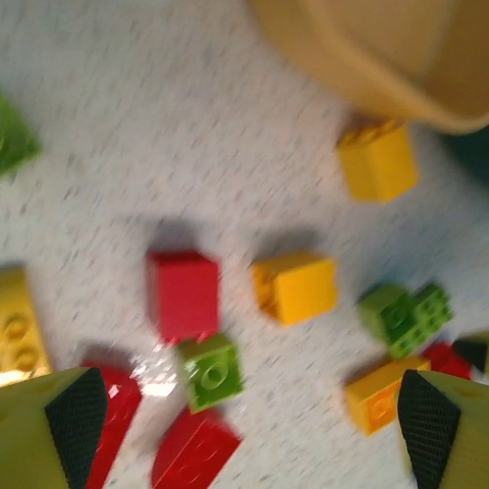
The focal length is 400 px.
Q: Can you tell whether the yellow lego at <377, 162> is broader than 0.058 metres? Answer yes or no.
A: no
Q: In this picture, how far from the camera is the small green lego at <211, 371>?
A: 0.221 metres
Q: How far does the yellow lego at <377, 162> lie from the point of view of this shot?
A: 0.232 metres
